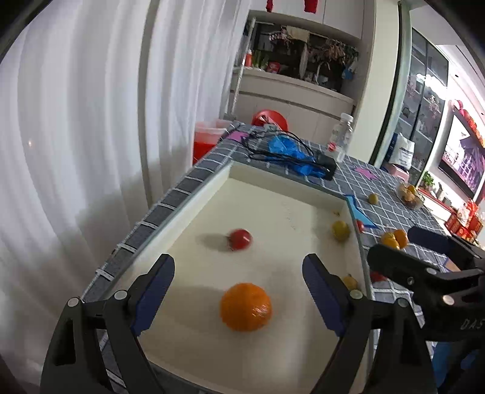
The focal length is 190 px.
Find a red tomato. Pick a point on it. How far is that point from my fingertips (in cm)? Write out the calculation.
Where the fingertips would meet: pixel (237, 255), depth ≈ 13.1 cm
Red tomato: pixel (241, 238), depth ≈ 18.9 cm
Ahead = object depth - fingertip depth = 18.9 - 13.1 = 5.8 cm
Right of the fingertips ≈ 0.4 cm
Down from the fingertips ≈ -0.2 cm
Distance = √(ahead² + right² + down²) = √(5.8² + 0.4² + (-0.2)²) = 5.8 cm
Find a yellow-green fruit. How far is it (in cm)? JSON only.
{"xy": [340, 230], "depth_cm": 22.3}
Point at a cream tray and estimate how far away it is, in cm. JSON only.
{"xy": [212, 188], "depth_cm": 25.7}
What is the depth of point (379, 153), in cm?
129.7
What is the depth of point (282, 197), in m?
0.294
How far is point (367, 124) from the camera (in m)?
1.192
